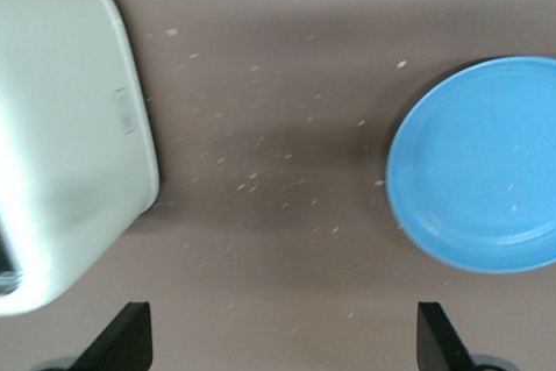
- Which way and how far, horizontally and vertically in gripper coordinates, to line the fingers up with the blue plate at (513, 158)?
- Right by 18.2 cm, then up by 2.7 cm.
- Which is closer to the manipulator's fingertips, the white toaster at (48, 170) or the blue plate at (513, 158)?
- The white toaster.
